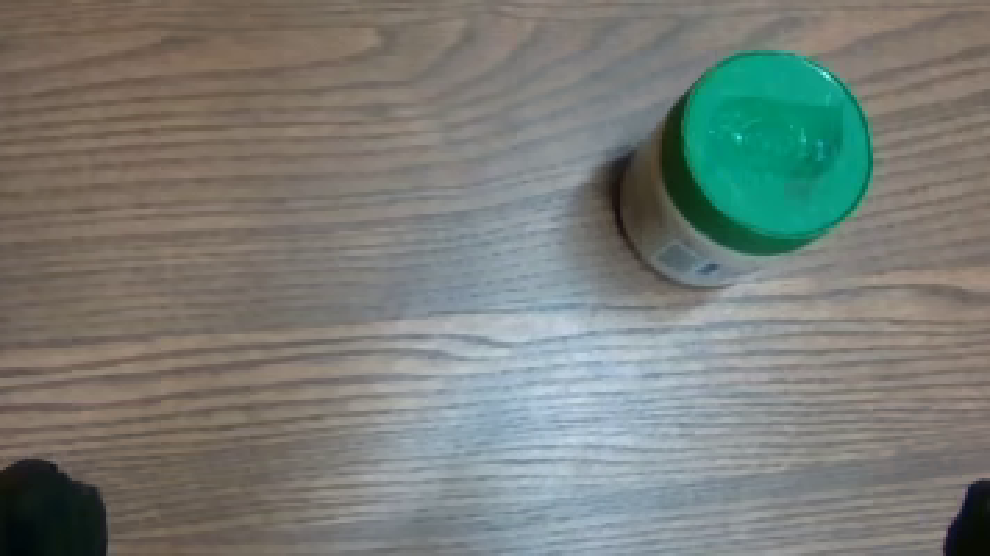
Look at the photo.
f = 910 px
Tell me if the jar near (755,162) would slide into a 120 millimeters opening without touching the sides. Return JSON. -> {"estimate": true}
What would a ruler say the jar near (755,162) is, lengthwise in mm? Return JSON. -> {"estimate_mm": 95}
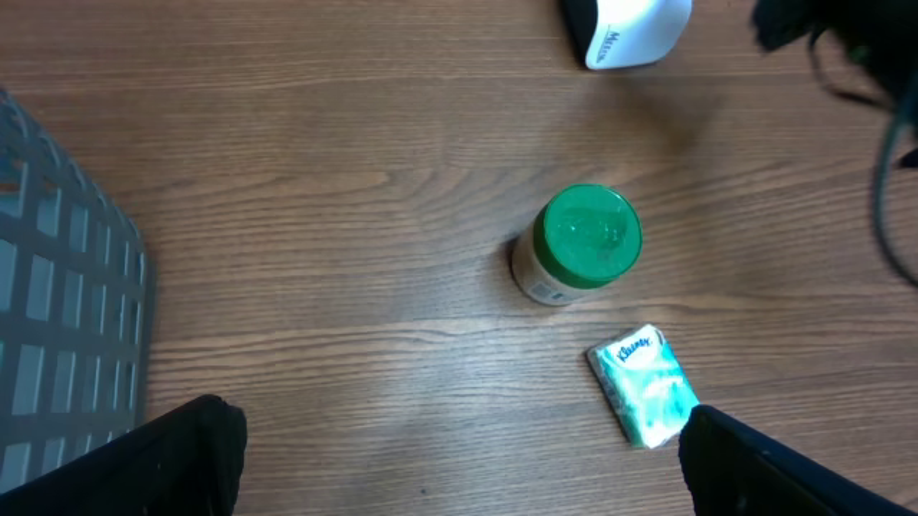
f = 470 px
Tell me if the teal packet near (636,364) would slide into a 30 millimeters opening without touching the sides. Return JSON. -> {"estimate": false}
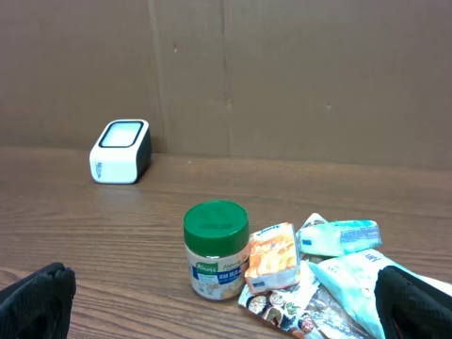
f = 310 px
Tell me if the orange Kleenex pack near (274,265) would slide into a 100 millimeters opening without touching the sides. Return JSON. -> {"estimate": true}
